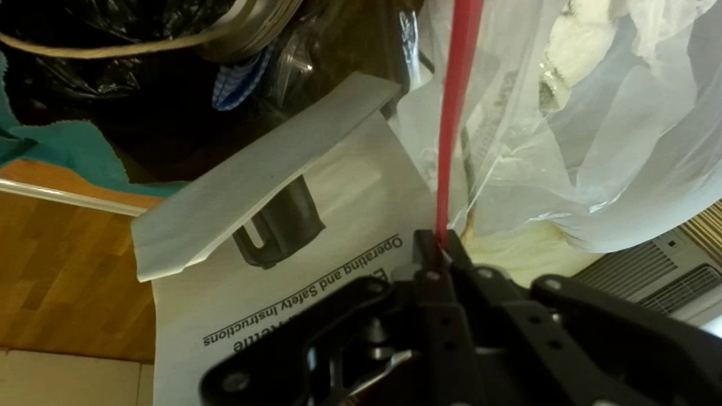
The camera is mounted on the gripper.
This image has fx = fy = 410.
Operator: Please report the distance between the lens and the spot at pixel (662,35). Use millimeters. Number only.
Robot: 289
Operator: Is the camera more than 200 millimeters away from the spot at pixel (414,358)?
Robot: nope
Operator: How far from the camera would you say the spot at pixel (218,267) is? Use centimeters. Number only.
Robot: 18.3
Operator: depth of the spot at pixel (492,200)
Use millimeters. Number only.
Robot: 390
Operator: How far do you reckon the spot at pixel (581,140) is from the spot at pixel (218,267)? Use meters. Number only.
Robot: 0.335
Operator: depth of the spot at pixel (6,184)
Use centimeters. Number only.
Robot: 26.2
